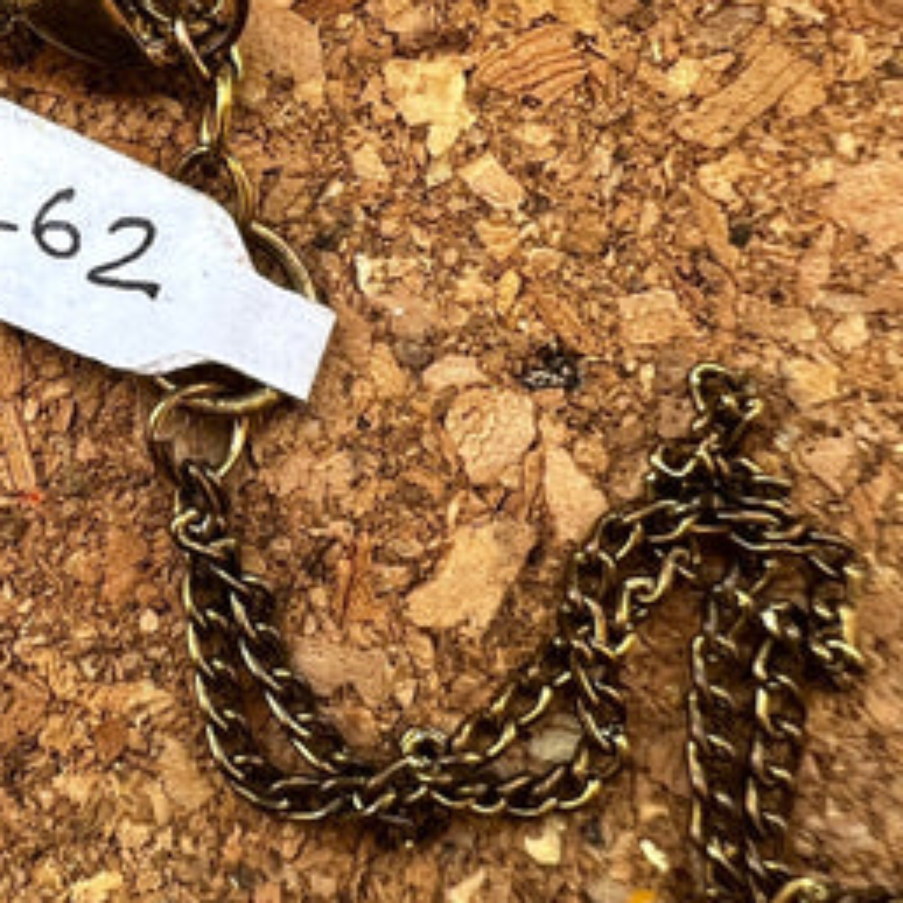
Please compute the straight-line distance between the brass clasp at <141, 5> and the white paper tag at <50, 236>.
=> 1.2 centimeters
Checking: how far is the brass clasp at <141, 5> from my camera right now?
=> 14.0 centimeters
